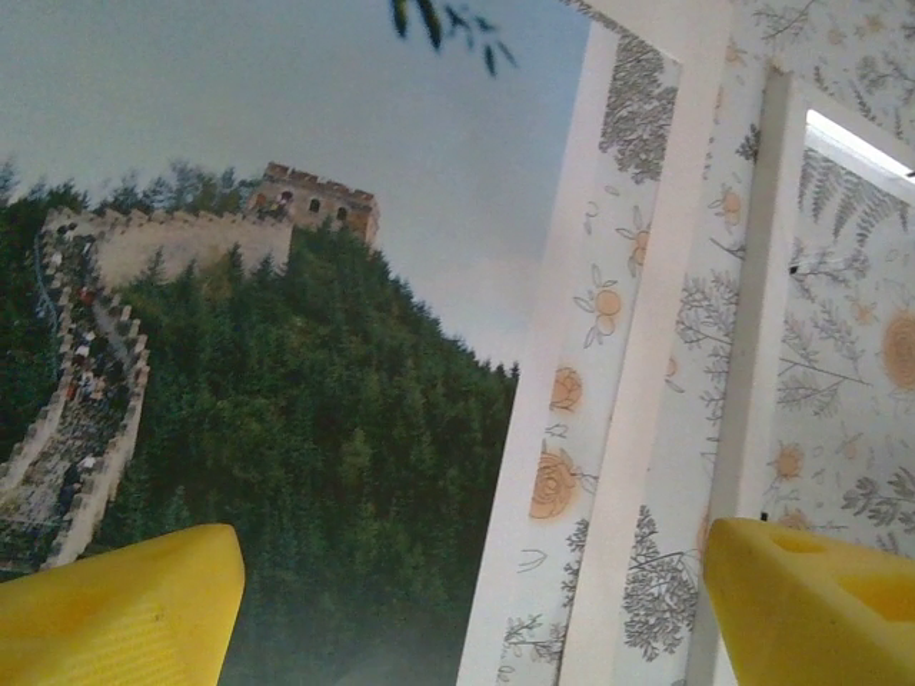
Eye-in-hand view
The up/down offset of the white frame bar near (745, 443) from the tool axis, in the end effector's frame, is 9 cm down.
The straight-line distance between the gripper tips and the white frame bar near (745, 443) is 22 cm.
